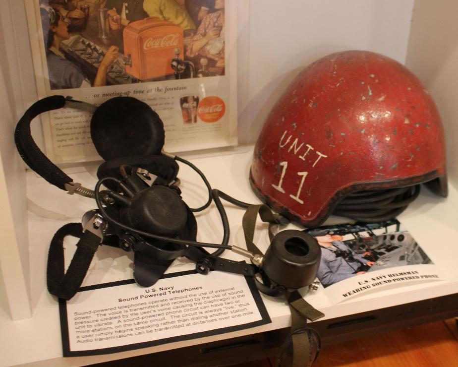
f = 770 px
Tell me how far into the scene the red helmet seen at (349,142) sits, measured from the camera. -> 101.7 centimeters, roughly.
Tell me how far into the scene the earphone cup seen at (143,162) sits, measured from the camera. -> 106.9 centimeters, roughly.
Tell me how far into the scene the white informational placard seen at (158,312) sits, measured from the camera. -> 94.9 centimeters, roughly.
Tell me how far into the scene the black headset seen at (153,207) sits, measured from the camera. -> 96.4 centimeters, roughly.
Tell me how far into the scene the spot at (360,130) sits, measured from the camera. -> 101.6 centimeters, roughly.
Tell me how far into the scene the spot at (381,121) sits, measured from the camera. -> 101.7 centimeters, roughly.
